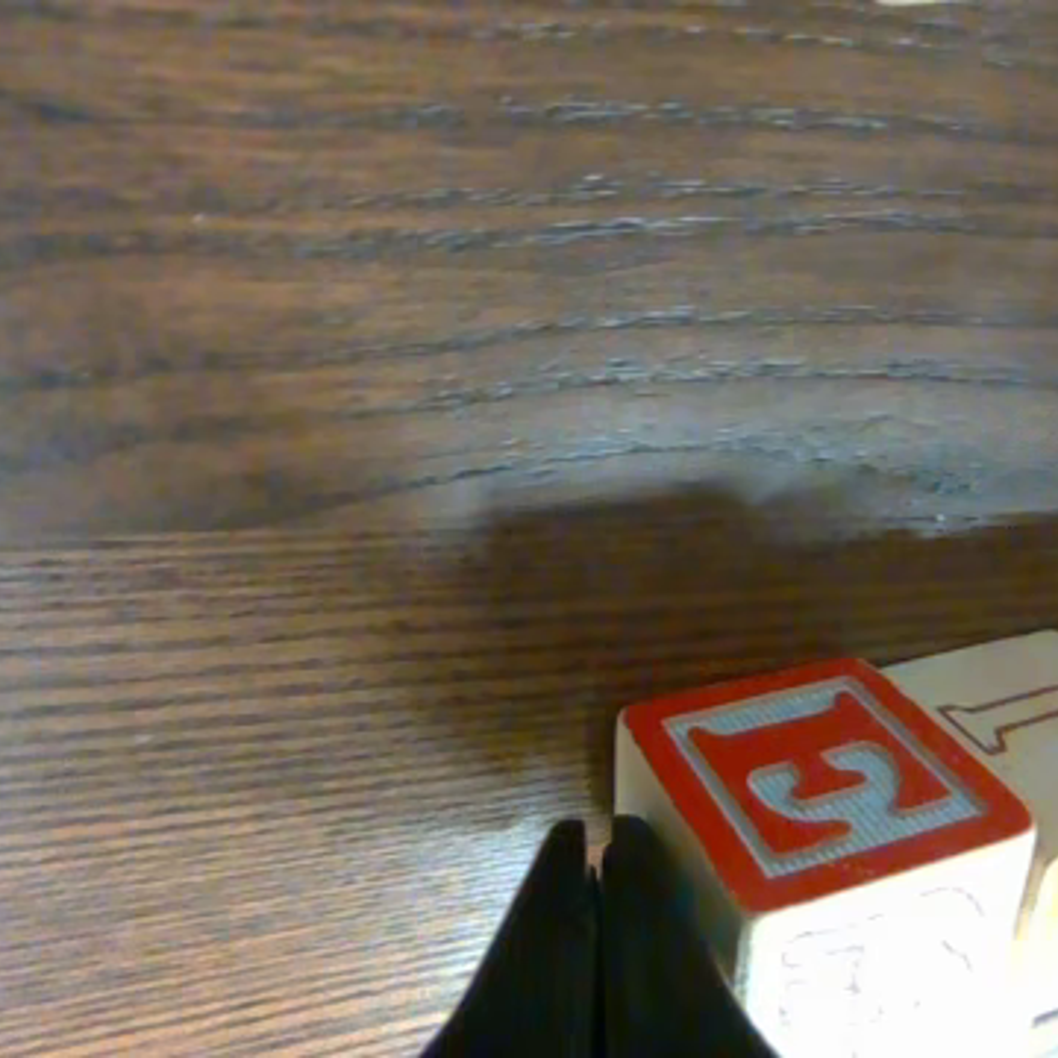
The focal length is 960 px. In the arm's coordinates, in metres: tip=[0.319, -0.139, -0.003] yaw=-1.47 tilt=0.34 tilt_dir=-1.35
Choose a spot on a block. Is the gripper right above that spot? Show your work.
Block: pixel (836, 824)
Going straight down, the gripper lands at: (570, 809)
Offset right in the image ~ 0.016 m
Offset up in the image ~ 0.012 m
Image right, in the arm's axes = (cos(yaw), sin(yaw)) = (cos(-1.47), sin(-1.47)) = (0.101, -0.995)
Image up, in the arm's axes = (-sin(yaw), cos(yaw)) = (0.995, 0.101)
Move = offset right * image right + offset up * image up = 0.016 * (0.101, -0.995) + 0.012 * (0.995, 0.101) = (0.014, -0.015) m
New position = tip + move = (0.319, -0.139) + (0.014, -0.015) = (0.333, -0.154) m
Distance to move = sqrt(0.014**2 + (-0.015)**2) = 0.021 m
Lined up (within 0.02 m)? 0.021 >= 0.02, so no
